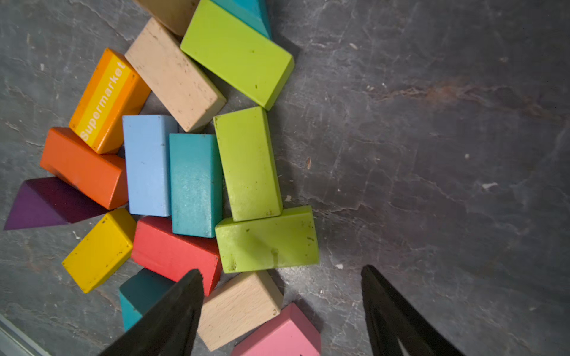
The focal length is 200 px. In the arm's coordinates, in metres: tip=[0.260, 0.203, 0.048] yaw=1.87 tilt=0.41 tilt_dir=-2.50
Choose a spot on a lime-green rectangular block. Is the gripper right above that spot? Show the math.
Lime-green rectangular block: pixel (266, 239)
Spot straight below the gripper: (287, 260)
Offset right in the picture ≈ -0.013 m
Offset up in the picture ≈ 0.011 m
Picture right, in the arm's axes = (cos(yaw), sin(yaw)) = (cos(1.87), sin(1.87)) = (-0.295, 0.956)
Picture up, in the arm's axes = (-sin(yaw), cos(yaw)) = (-0.956, -0.295)
Move = offset right × picture right + offset up × picture up = -0.013 × (-0.295, 0.956) + 0.011 × (-0.956, -0.295) = (-0.007, -0.016) m
New position = tip + move = (0.260, 0.203) + (-0.007, -0.016) = (0.253, 0.187) m
Length of the move = √((-0.007)² + (-0.016)²) = 0.017 m
Lined up (within 0.02 m)? 0.017 < 0.02, so yes
